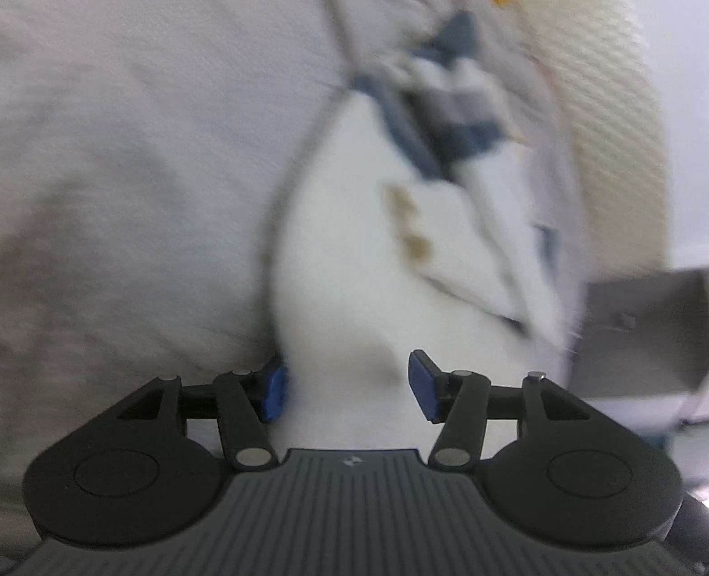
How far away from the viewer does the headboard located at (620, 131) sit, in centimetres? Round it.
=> It's roughly 74 cm from the lens.
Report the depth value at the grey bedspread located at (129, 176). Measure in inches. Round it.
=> 5 in from the camera.
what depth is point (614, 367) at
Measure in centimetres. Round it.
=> About 124 cm.
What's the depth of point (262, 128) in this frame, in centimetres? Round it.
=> It's roughly 19 cm from the lens.
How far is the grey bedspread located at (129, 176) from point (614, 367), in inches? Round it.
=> Best guess: 72 in.
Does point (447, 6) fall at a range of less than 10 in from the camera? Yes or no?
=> no
